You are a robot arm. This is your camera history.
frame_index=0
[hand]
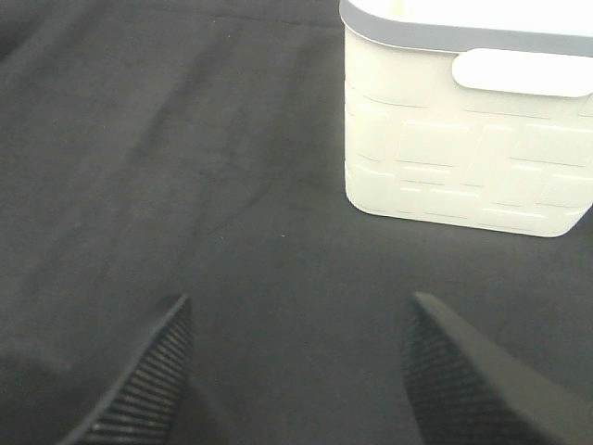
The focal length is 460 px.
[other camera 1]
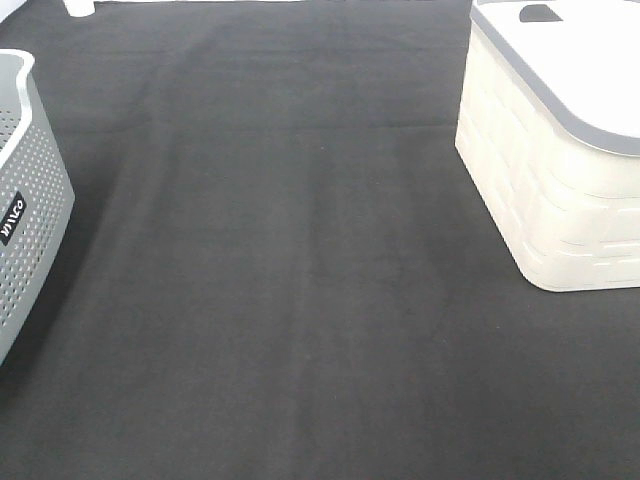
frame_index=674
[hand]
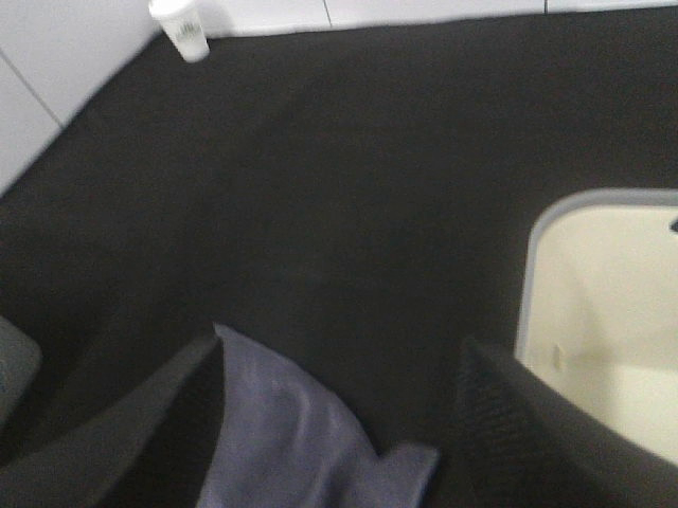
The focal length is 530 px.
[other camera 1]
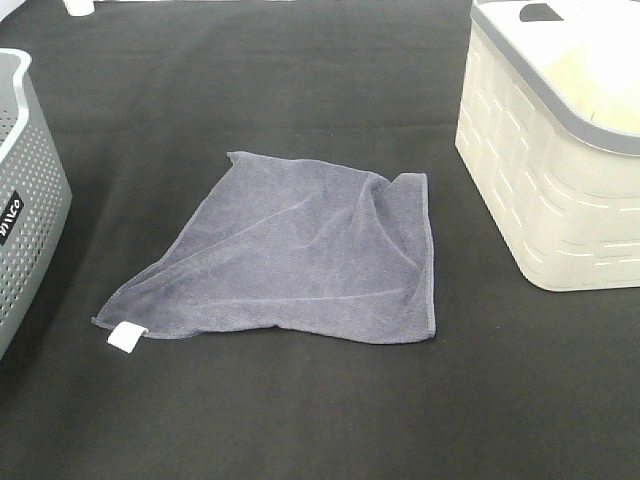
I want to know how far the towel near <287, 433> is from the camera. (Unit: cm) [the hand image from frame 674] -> 45.7 cm
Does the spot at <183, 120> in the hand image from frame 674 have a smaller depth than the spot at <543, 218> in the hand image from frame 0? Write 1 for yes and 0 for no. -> 0
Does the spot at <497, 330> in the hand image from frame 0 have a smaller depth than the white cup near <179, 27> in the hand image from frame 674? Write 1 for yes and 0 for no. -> 1
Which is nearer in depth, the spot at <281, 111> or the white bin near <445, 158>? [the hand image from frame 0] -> the white bin near <445, 158>
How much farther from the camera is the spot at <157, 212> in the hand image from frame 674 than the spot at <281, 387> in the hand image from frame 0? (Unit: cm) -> 33.5 cm
